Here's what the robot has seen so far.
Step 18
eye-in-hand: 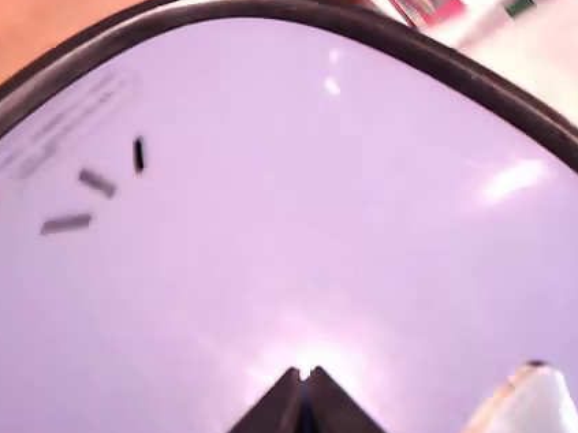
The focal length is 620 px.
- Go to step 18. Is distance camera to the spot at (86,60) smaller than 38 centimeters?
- yes
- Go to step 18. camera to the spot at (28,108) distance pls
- about 19.0 centimeters
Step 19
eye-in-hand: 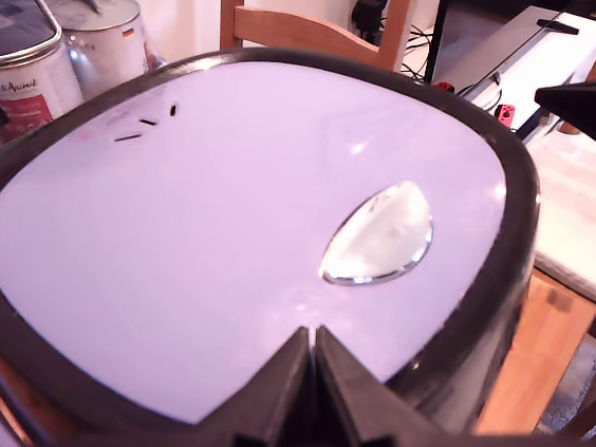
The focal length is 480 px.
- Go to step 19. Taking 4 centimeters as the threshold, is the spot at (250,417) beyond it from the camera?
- yes
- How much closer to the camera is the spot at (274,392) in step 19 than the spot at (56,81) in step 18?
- 10.2 centimeters
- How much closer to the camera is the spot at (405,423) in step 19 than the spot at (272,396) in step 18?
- 3.3 centimeters
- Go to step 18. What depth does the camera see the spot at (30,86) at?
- about 19.2 centimeters
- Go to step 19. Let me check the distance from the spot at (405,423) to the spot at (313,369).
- about 3.9 centimeters
